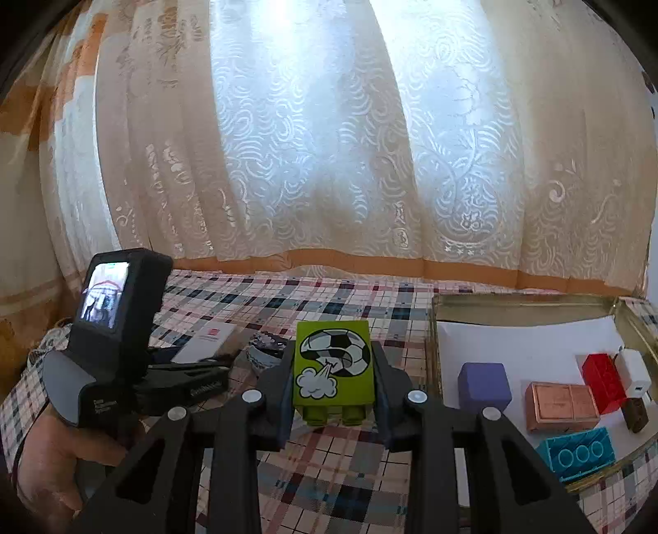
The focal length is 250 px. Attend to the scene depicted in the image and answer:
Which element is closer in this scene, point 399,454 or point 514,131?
point 399,454

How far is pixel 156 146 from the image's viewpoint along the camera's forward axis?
0.349m

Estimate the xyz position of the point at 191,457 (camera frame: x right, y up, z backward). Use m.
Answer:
(-0.042, -0.052, -0.053)

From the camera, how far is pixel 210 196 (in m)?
0.370

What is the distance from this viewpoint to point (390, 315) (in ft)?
0.960

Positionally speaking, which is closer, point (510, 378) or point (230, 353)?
point (510, 378)

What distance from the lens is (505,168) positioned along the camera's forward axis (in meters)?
0.226

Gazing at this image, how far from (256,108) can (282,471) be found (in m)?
0.418

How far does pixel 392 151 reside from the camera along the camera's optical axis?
0.860ft

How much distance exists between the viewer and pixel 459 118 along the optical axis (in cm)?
22.0

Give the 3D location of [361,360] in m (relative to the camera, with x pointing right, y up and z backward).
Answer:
(0.012, -0.030, -0.096)

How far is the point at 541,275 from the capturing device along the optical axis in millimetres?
279

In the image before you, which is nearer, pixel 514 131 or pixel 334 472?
pixel 334 472

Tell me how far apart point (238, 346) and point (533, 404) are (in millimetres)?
292

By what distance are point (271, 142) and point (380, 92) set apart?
0.174m

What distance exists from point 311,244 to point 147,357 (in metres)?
0.315

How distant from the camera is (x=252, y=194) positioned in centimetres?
35.3

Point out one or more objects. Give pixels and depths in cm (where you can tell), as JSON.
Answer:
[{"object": "red brick", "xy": [603, 380]}, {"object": "copper-pink box", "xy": [561, 405]}, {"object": "white charger", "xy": [633, 372]}, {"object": "purple cube", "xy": [483, 386], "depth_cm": 15.0}, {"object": "lace curtain", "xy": [350, 144]}, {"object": "teal brick", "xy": [576, 452]}]
